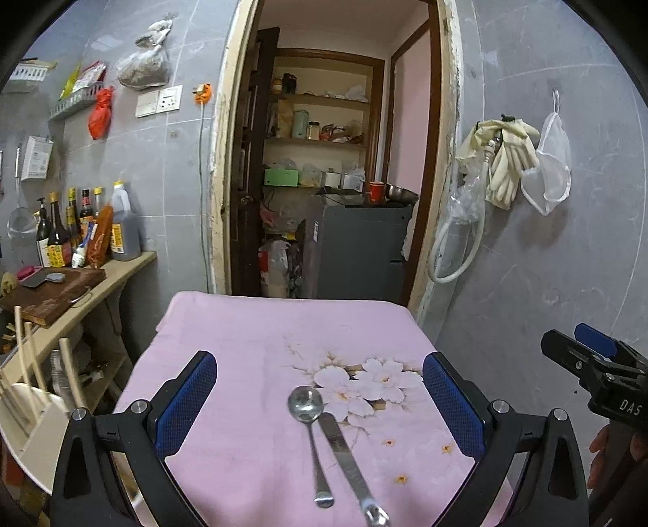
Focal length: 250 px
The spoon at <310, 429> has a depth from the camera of 9.9 inches.
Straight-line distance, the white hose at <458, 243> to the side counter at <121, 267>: 42.9 inches.
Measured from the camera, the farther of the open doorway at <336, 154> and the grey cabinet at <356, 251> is the open doorway.
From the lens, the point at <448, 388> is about 3.2 inches away.
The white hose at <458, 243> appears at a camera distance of 29.9 inches.
